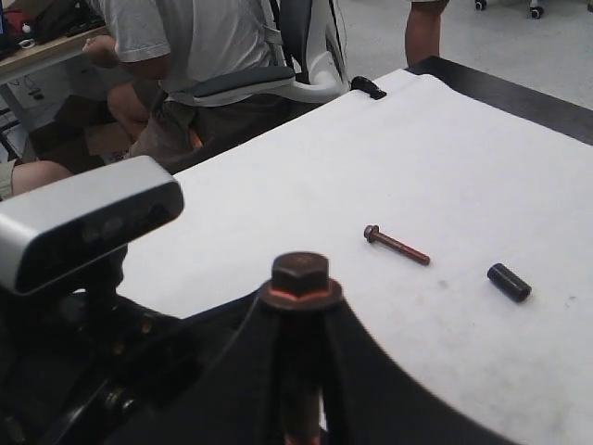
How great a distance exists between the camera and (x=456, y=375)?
1.175ft

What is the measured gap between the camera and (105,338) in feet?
0.576

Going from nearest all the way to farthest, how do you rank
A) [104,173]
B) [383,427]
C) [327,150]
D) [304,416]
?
[383,427] → [304,416] → [104,173] → [327,150]

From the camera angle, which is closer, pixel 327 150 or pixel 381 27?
pixel 327 150

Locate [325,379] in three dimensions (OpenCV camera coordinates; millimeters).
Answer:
(6, 40, 104)

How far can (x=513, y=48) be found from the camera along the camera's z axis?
2.251m

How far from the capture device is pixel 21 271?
0.483 ft

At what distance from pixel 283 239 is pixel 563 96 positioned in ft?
5.839

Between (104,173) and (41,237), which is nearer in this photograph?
(41,237)

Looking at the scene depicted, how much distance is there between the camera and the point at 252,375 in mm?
80

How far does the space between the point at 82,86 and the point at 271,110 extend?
2352mm

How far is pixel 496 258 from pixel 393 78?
421mm

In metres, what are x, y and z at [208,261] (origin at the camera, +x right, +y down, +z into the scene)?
(-0.104, 0.068, 0.527)

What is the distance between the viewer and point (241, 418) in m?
0.066

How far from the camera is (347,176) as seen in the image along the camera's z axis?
58.8 cm

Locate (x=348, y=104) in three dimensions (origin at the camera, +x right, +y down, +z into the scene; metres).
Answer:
(0.082, -0.158, 0.733)

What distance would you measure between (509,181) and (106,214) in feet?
1.528

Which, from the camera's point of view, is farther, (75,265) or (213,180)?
(213,180)

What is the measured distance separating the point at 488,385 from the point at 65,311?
301 mm

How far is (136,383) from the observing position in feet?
0.555

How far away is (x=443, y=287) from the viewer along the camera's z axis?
424 mm

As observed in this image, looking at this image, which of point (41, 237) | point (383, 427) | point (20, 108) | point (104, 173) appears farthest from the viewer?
point (20, 108)

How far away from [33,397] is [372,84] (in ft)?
2.185
